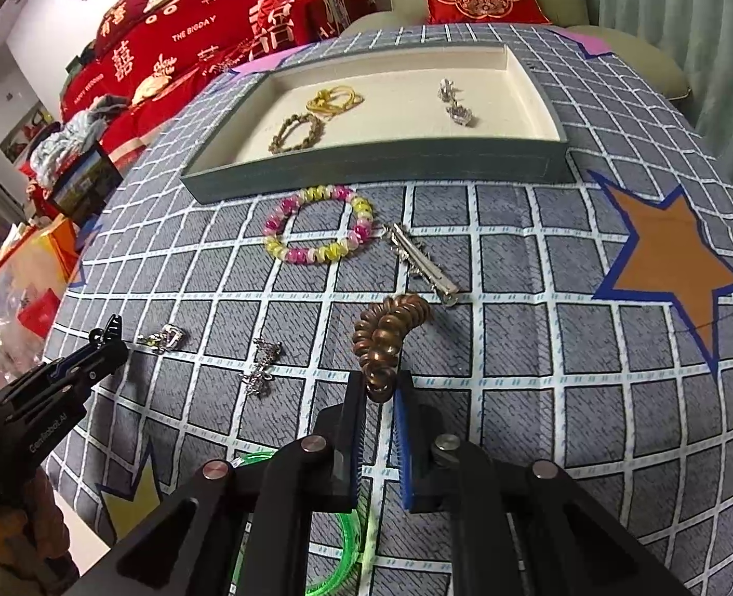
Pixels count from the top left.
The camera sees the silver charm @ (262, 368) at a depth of 161 mm.
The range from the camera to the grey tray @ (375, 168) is 197 mm.
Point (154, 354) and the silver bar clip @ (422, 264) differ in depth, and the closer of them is the silver bar clip @ (422, 264).
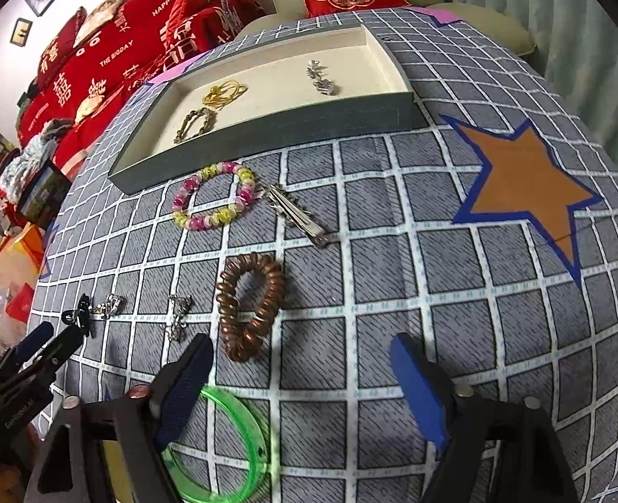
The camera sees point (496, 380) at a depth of 97 mm.
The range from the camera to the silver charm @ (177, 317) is 154 mm.
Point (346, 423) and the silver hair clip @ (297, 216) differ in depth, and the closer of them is point (346, 423).
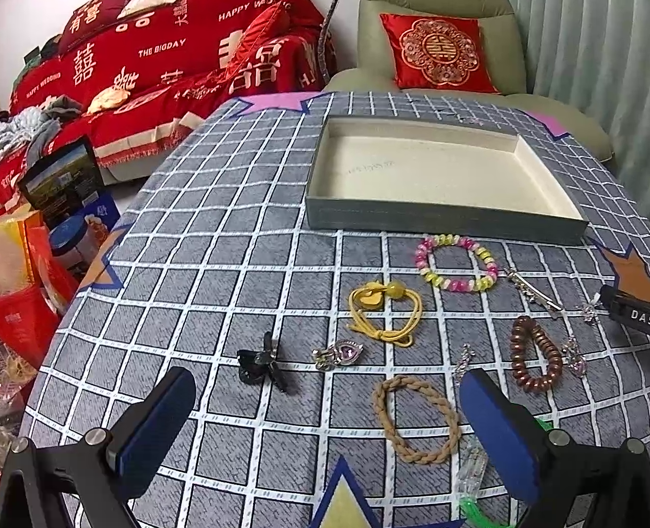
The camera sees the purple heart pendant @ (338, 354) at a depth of 202 mm.
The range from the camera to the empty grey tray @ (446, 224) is 270 mm.
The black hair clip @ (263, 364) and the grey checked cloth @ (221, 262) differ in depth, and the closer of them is the black hair clip.
